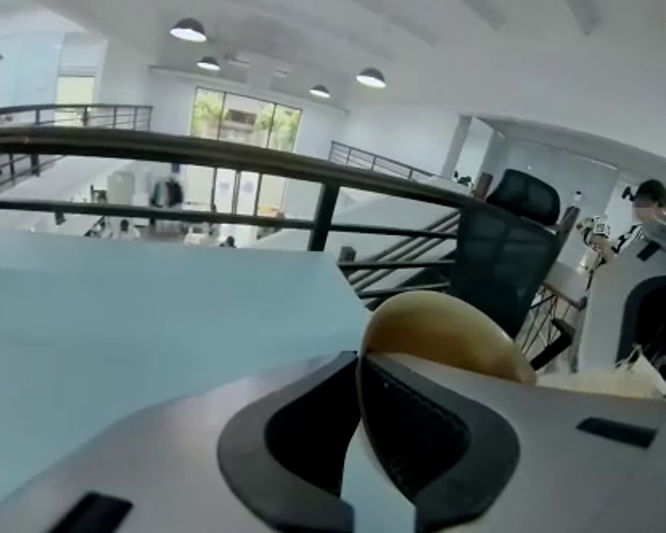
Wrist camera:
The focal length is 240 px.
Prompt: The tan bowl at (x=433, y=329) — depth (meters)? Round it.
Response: The tan bowl at (x=433, y=329) sits about 0.14 meters away.

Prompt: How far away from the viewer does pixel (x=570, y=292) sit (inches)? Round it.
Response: I'd say 41 inches.

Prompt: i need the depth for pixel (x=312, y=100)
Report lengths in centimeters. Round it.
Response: Roughly 599 centimeters.

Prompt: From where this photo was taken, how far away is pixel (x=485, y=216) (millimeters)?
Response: Depth: 899 millimeters.

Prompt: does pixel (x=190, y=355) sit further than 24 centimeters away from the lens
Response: yes

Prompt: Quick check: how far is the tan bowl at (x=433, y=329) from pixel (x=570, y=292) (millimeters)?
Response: It's about 1604 millimeters.

